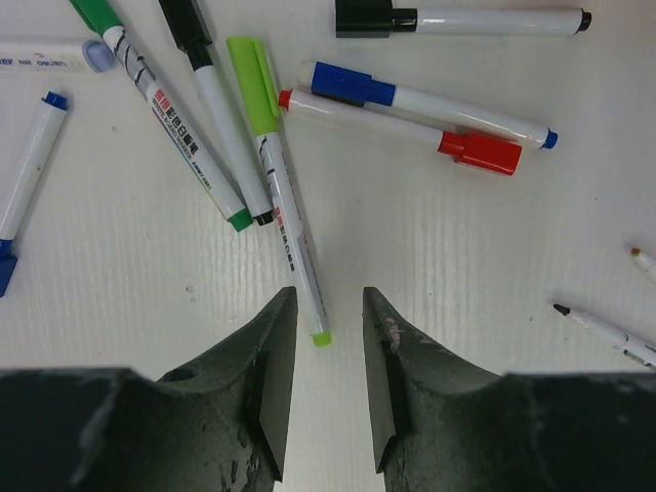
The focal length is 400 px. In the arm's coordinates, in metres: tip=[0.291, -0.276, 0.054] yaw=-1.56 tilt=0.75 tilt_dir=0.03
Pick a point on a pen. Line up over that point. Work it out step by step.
Pen: pixel (247, 50)
Spot straight below the gripper: (330, 275)
Error right in the picture ≈ -0.033 m
Error up in the picture ≈ 0.096 m
Picture right, in the arm's axes = (cos(yaw), sin(yaw)) = (cos(-1.56), sin(-1.56)) = (0.011, -1.000)
Picture up, in the arm's axes = (-sin(yaw), cos(yaw)) = (1.000, 0.011)
Move = error right × picture right + error up × picture up = -0.033 × (0.011, -1.000) + 0.096 × (1.000, 0.011) = (0.096, 0.034) m
New position = tip + move = (0.291, -0.276) + (0.096, 0.034) = (0.387, -0.242) m
Length of the move = √(0.096² + 0.034²) = 0.102 m
Lined up to begin with (within 0.02 m)? 0.102 ≥ 0.02, so no
